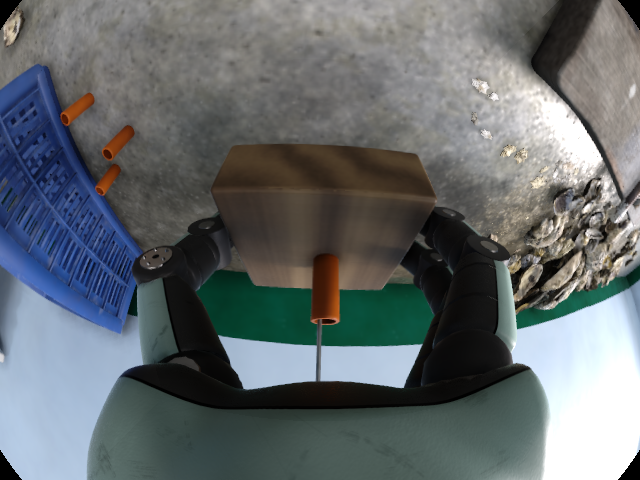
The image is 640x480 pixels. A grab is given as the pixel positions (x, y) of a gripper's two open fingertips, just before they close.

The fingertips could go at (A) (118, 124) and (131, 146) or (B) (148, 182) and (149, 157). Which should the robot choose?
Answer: A

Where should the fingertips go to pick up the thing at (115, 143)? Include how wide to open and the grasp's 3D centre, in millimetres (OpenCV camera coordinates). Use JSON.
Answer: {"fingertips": [[114, 123], [135, 148]], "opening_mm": 38, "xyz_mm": [-198, -105, 157]}

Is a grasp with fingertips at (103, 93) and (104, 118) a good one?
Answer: No

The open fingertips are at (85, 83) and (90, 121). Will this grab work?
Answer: Yes

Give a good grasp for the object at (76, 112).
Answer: [[78, 89], [91, 117]]

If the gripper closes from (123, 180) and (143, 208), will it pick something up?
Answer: No

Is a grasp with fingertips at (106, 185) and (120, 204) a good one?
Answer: No

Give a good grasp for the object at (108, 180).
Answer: [[104, 160], [120, 183]]

